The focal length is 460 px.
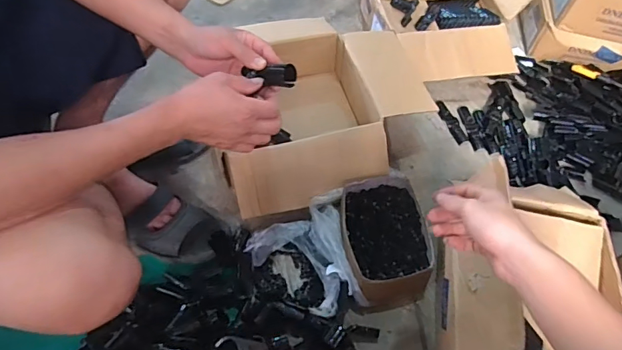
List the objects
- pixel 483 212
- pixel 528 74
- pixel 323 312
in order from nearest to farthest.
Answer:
pixel 483 212 < pixel 323 312 < pixel 528 74

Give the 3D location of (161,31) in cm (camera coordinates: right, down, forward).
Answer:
(-21.4, -21.1, 67.8)

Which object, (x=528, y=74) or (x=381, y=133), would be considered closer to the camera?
(x=381, y=133)

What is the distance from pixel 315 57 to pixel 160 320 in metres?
0.581

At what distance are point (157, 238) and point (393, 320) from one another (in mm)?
442

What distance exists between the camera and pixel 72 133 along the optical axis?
1.726ft

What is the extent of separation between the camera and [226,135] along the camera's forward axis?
1.976ft

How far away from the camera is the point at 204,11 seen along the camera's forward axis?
1247 mm

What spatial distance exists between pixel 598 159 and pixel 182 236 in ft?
2.965

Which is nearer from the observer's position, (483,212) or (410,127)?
(483,212)

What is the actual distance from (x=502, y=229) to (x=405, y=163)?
21.71 inches

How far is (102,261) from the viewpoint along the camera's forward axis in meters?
0.511

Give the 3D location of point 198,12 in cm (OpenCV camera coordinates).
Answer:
(-29.9, -44.4, 124.1)

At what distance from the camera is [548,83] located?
110.8 centimetres

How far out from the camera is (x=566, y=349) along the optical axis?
0.397 m

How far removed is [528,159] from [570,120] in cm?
15.6

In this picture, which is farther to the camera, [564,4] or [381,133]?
[564,4]

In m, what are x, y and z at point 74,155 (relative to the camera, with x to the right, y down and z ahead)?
(-0.253, -0.024, 0.530)

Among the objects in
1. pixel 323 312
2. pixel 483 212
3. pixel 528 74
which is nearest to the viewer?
pixel 483 212

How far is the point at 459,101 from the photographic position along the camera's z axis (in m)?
1.103

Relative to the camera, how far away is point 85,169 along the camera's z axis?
544 millimetres

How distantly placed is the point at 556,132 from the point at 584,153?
0.081 m

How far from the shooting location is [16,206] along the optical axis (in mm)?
517
